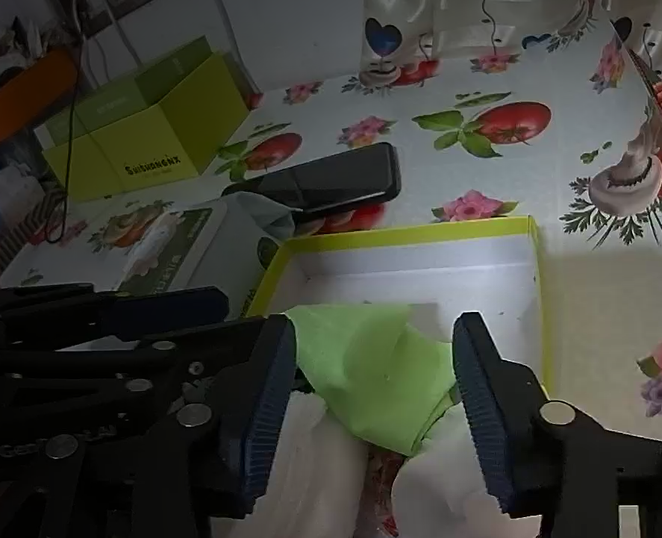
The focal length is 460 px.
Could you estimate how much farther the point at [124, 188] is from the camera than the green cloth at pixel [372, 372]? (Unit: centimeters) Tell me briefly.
Close to 37.6 cm.

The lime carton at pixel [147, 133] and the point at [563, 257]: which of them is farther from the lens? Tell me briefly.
The lime carton at pixel [147, 133].

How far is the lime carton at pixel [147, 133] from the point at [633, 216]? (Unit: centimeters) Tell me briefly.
Roughly 46.6 cm in a straight line.

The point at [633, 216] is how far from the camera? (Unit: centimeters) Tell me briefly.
It's about 21.8 cm away.

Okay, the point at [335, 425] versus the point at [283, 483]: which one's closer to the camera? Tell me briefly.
It's the point at [283, 483].

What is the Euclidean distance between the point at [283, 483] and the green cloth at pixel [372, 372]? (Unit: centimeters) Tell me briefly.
Just about 5.5 cm.

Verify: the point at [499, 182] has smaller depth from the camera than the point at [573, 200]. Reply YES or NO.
NO

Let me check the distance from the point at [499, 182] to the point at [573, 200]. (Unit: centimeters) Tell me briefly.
My estimate is 6.0 cm.

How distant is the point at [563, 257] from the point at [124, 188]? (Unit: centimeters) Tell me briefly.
Just about 51.5 cm.

